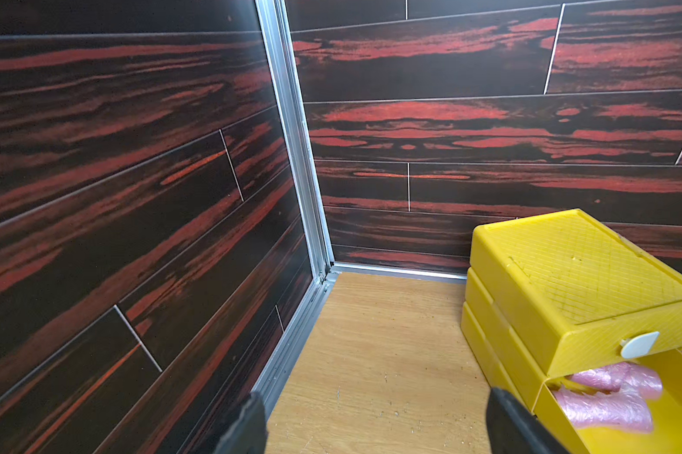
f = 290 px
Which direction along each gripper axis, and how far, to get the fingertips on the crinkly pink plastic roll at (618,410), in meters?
Right 0.276 m; down 0.221 m; forward 0.148 m
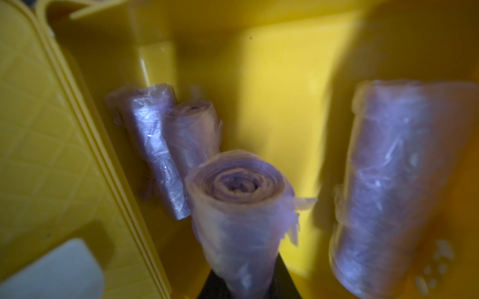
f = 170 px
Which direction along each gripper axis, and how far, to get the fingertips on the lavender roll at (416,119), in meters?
Right 0.060 m; up 0.071 m; back 0.005 m
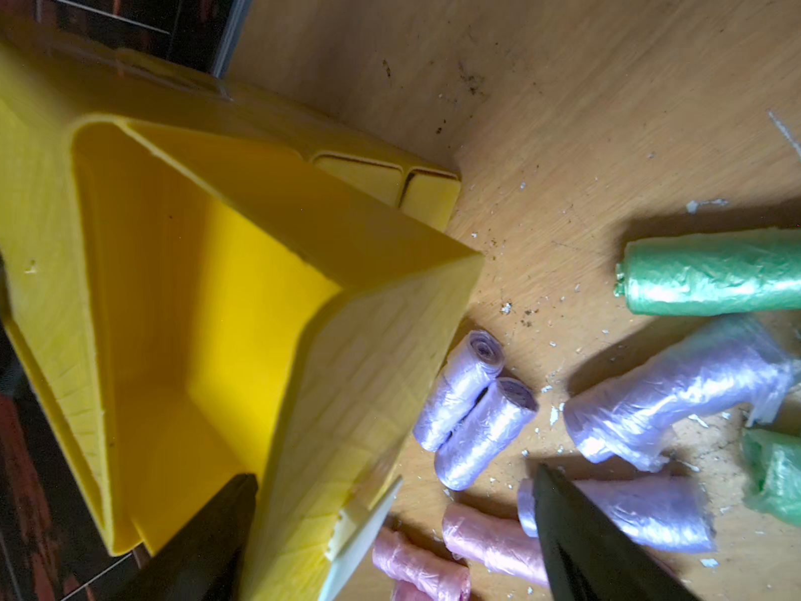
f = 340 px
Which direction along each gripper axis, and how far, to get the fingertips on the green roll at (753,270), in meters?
Right 0.166 m; up 0.030 m; forward 0.082 m
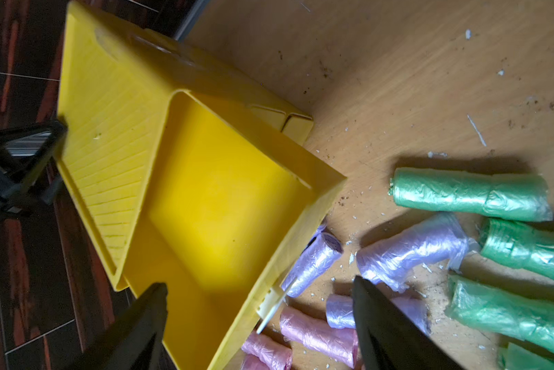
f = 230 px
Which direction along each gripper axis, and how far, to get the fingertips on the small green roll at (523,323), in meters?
Right 0.226 m; down 0.112 m; forward 0.056 m
